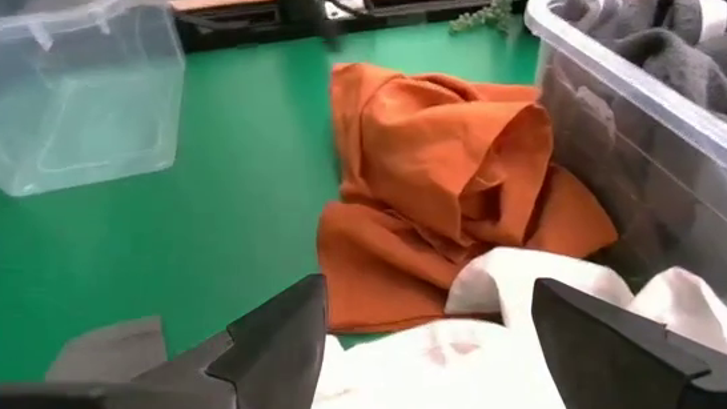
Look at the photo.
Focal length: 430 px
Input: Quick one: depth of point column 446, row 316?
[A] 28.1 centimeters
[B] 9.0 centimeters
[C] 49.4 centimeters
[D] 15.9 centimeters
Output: [A] 28.1 centimeters
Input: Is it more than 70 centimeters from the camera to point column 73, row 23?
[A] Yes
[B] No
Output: [B] No
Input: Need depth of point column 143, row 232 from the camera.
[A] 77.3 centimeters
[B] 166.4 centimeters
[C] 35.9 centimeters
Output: [C] 35.9 centimeters
